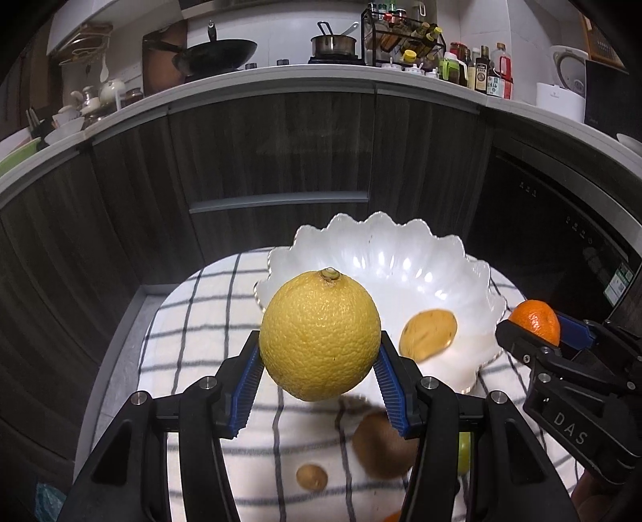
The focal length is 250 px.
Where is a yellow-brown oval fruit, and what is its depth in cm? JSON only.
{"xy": [428, 333], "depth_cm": 23.7}
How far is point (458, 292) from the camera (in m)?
0.296
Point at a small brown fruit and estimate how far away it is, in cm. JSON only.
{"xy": [312, 477], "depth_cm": 14.9}
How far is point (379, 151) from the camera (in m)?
0.643
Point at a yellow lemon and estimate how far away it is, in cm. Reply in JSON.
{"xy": [320, 335], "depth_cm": 7.9}
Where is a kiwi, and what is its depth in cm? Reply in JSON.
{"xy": [381, 446], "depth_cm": 15.1}
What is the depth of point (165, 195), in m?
0.674
